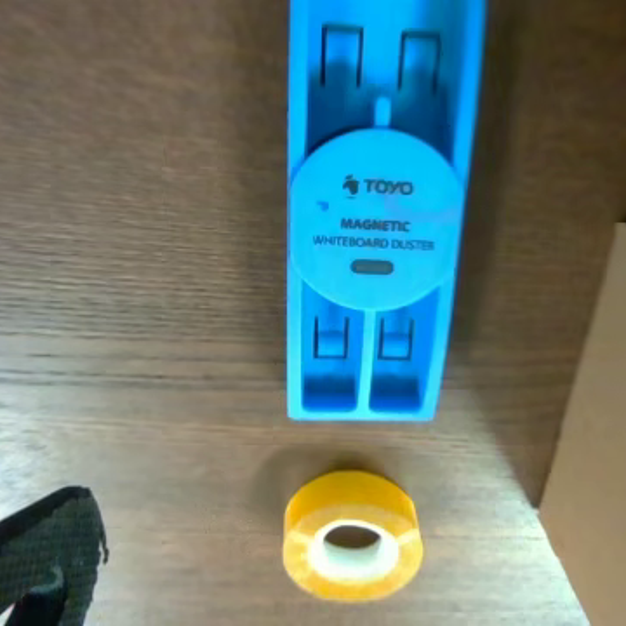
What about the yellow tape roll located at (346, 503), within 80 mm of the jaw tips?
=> No
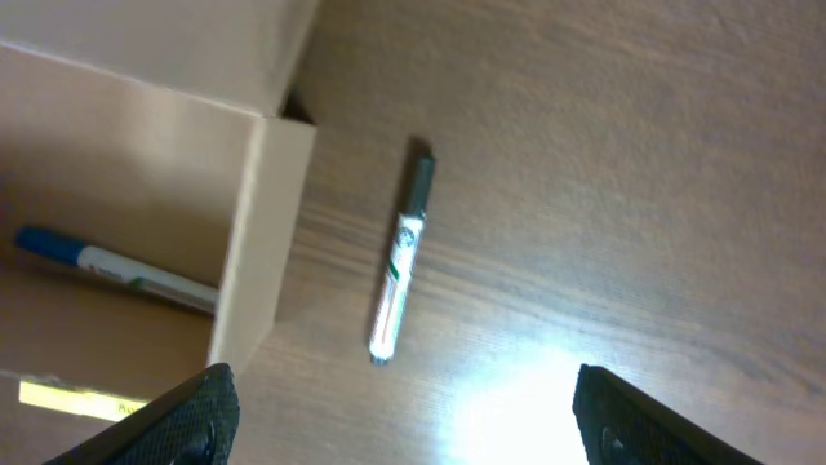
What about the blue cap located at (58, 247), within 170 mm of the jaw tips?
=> No
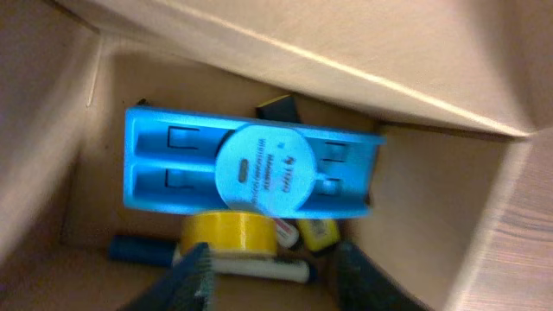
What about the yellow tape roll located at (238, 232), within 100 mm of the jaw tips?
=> Yes
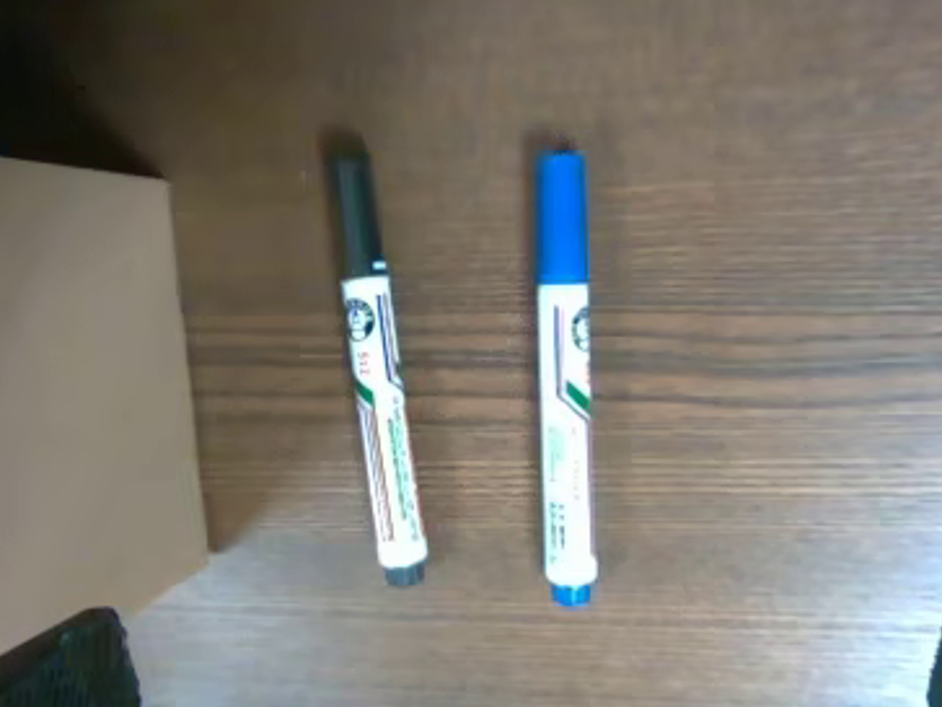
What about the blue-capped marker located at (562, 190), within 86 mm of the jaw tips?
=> No
